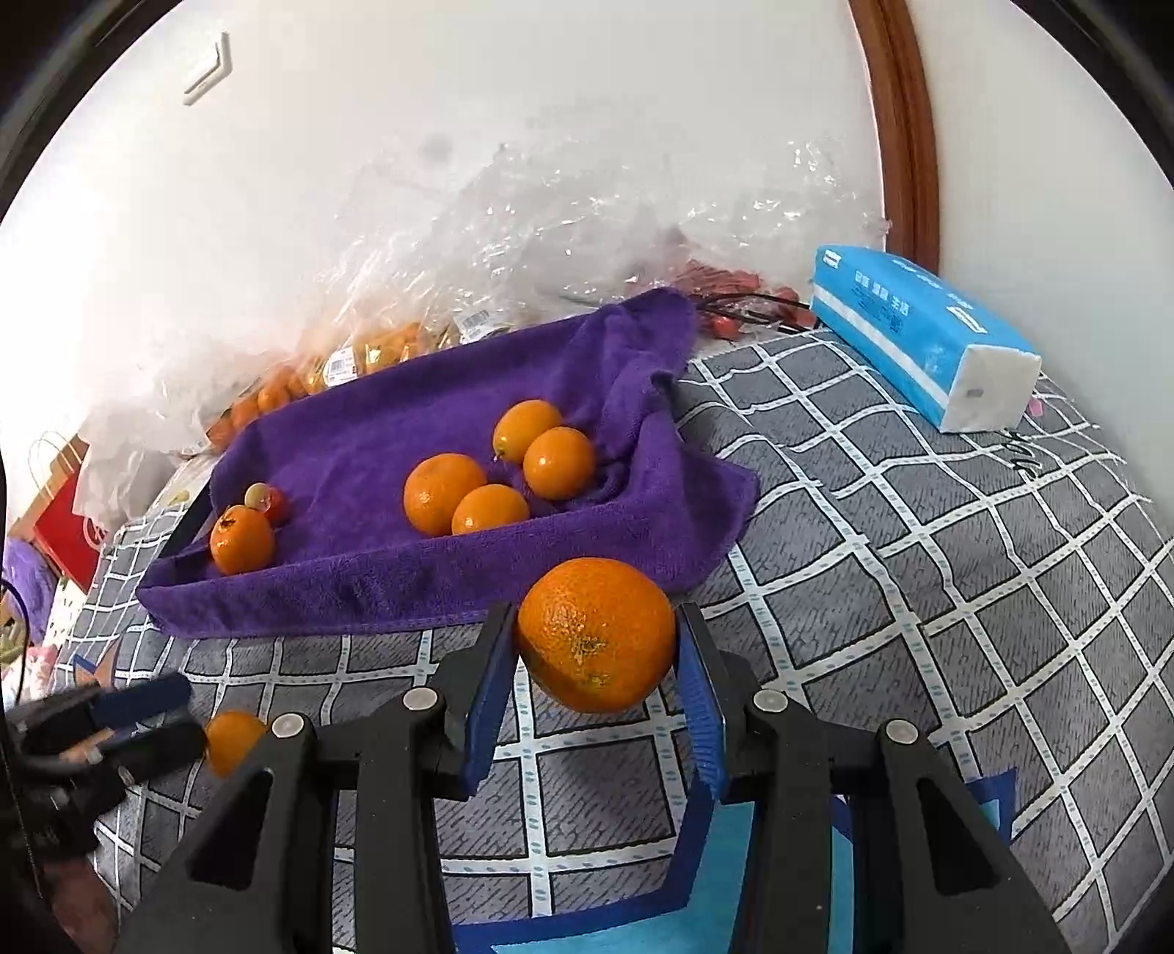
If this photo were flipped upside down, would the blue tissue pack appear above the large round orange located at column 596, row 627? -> No
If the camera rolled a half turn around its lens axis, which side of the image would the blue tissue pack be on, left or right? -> Left
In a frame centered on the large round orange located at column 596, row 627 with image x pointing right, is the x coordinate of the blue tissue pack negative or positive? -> Positive
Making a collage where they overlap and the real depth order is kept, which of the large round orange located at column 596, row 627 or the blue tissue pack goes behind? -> The blue tissue pack
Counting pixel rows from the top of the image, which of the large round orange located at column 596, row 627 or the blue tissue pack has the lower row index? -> The blue tissue pack
